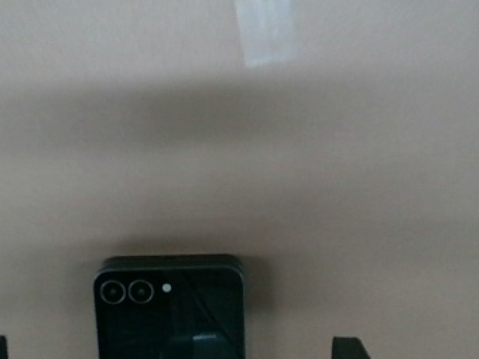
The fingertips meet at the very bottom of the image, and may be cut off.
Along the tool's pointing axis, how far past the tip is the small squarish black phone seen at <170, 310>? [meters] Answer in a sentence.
The fingertips would draw level with the small squarish black phone seen at <170, 310> after a forward move of 0.089 m.
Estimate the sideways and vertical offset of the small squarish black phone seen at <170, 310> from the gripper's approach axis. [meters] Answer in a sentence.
The sideways and vertical offset from the gripper's axis to the small squarish black phone seen at <170, 310> is 0.006 m to the left and 0.023 m down.
